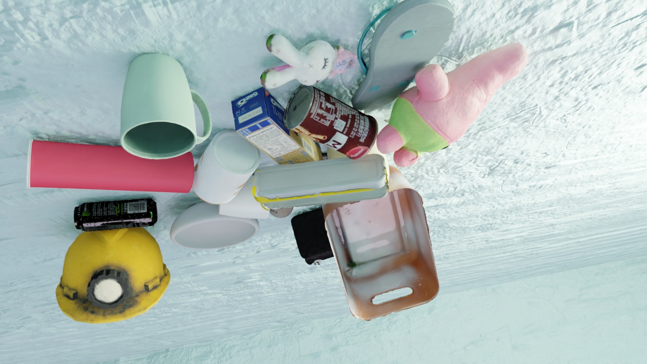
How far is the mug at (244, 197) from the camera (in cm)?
87.0
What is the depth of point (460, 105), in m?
0.609
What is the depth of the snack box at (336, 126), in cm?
66.5
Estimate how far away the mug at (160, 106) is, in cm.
55.8
